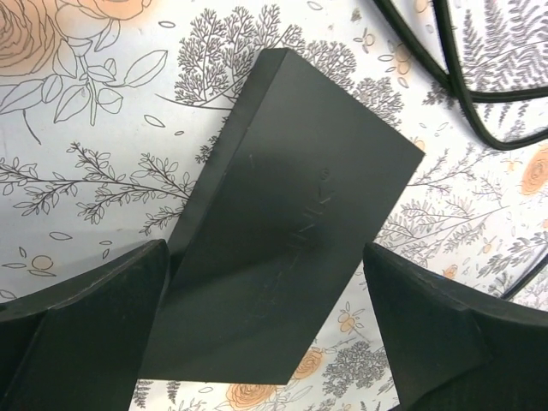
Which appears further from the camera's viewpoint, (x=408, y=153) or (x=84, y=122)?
(x=408, y=153)

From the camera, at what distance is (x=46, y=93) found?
12.0 cm

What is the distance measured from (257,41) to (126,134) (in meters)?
0.068

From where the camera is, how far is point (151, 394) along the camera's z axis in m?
0.194

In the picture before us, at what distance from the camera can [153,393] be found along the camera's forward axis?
19.4 centimetres

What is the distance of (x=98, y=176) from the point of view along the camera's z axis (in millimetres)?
138

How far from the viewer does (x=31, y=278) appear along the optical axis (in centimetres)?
14.1

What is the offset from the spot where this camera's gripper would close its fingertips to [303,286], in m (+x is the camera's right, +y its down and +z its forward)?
(0.020, 0.023, 0.027)

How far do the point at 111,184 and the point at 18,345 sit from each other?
89mm

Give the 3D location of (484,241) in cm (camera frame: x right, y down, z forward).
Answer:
(18.9, 2.9, 28.9)

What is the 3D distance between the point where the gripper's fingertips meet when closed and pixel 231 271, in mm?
19

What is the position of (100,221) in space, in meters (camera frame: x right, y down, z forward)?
(-0.072, 0.006, 0.145)

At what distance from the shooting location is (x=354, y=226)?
0.176 m

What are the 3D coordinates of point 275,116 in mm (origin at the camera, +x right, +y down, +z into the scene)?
(3, -37, 134)

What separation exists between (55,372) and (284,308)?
11.9 cm

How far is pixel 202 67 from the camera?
0.139 m

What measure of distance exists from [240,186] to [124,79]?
6.1 centimetres

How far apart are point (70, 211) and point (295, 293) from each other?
0.112 meters

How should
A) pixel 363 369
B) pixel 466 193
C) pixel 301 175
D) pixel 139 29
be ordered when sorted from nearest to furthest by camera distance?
pixel 139 29 → pixel 301 175 → pixel 466 193 → pixel 363 369

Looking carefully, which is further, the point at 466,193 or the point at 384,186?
the point at 466,193

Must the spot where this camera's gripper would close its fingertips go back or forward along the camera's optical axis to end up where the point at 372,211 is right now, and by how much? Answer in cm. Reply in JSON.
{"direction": "forward", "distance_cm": 2.8}

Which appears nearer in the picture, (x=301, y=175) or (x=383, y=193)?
(x=301, y=175)

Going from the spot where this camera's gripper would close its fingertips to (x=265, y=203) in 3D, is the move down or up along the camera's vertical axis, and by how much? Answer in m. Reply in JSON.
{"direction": "up", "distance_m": 0.020}

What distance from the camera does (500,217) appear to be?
0.936 feet

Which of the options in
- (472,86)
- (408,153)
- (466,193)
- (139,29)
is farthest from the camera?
(466,193)

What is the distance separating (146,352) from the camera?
0.490 ft

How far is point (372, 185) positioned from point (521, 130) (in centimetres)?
16.6
